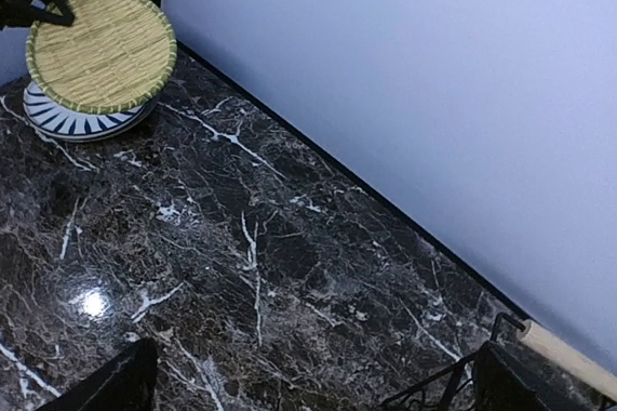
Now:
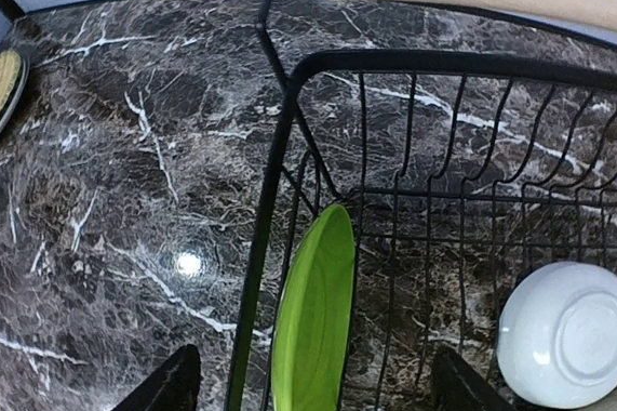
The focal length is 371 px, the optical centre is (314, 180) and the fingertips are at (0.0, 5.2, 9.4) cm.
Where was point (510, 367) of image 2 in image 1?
out of view
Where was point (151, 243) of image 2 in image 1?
[222, 365]
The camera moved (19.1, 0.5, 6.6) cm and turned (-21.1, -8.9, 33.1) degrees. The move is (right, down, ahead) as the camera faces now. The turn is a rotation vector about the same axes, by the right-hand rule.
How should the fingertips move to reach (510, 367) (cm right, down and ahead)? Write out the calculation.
In image 1: out of view, so can't triangulate
Depth ≈ 20.3 cm
Right of the camera ≈ 13.1 cm
Down from the camera ≈ 12.5 cm
Offset = (right, down, depth) − fingertips = (13.1, 12.5, 20.3) − (0.0, 5.2, 9.4) = (13.1, 7.3, 10.9) cm
Between the fingers? no
